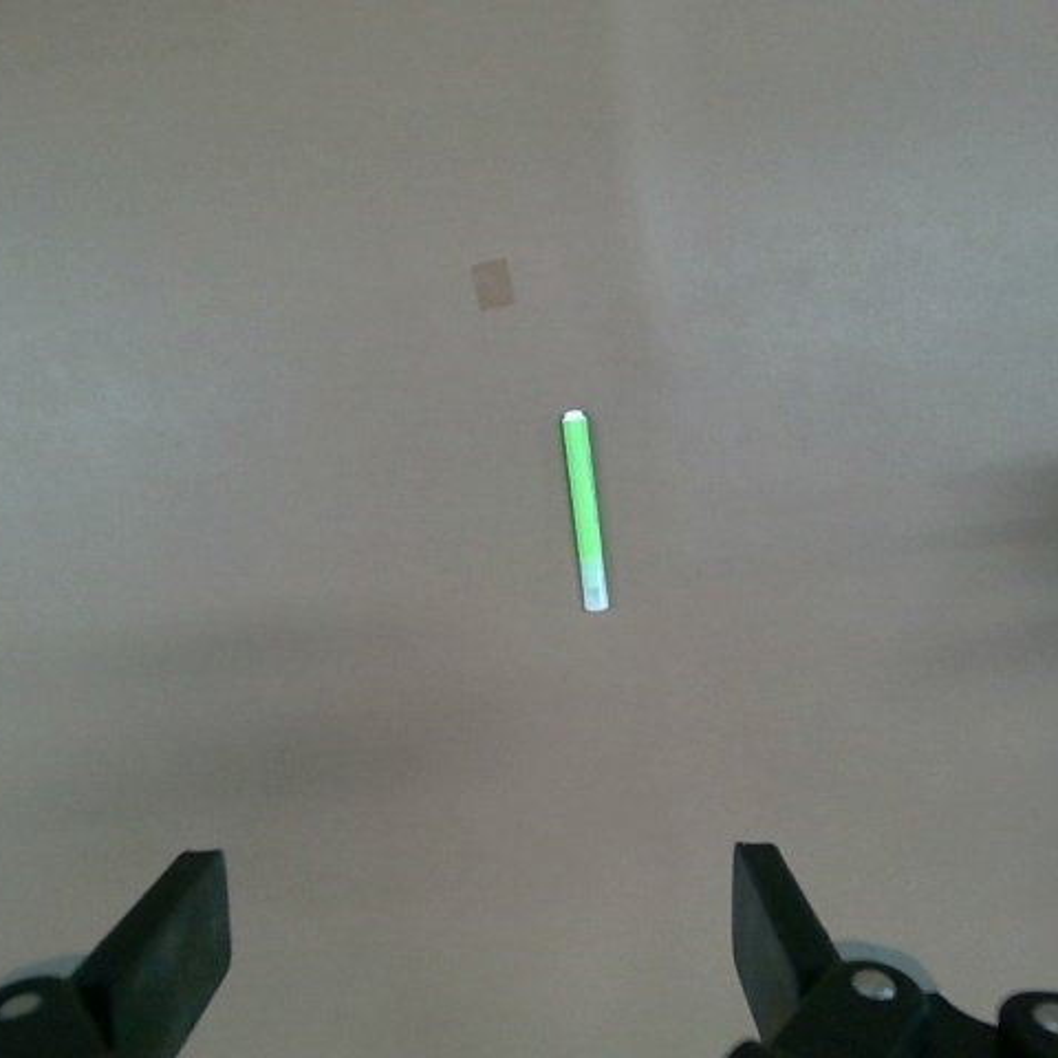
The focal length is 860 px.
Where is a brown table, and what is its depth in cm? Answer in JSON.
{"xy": [157, 549], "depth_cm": 58.0}
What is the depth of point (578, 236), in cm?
55.1
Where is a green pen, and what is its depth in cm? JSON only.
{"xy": [585, 508], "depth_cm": 56.8}
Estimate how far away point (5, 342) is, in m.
0.567
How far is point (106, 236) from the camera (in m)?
0.558
